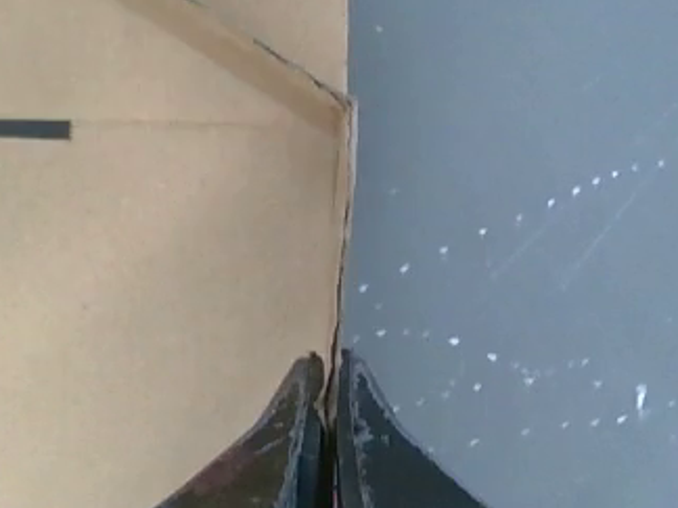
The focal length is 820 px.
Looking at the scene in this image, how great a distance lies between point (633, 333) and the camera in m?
0.297

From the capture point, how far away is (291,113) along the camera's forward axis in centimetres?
22.1

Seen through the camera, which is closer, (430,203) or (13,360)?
(13,360)

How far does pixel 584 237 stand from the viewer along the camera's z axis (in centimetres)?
28.7

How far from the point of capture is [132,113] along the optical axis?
212 millimetres

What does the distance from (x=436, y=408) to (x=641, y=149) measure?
119 millimetres

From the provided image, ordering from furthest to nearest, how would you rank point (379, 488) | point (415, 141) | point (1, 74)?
point (415, 141), point (1, 74), point (379, 488)

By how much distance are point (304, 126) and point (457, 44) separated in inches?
2.86

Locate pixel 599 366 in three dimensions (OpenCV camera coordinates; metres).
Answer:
(0.094, 0.041, 0.293)

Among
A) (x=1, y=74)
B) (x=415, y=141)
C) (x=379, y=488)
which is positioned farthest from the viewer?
(x=415, y=141)

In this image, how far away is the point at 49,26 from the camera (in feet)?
0.681

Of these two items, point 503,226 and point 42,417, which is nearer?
point 42,417

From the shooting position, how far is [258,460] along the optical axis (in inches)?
3.83

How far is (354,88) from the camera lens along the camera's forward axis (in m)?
0.255

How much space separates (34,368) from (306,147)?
9.3cm

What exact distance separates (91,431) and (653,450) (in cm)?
20.5

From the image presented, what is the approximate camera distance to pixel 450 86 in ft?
0.874

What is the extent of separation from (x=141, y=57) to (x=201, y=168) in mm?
32

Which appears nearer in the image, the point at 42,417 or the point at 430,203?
the point at 42,417

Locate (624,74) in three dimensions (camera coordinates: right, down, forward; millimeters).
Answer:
(101, -64, 288)

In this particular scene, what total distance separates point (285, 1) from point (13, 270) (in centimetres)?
10.1

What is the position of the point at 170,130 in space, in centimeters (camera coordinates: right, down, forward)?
(-4.4, -3.2, 21.4)

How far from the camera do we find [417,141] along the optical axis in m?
0.264
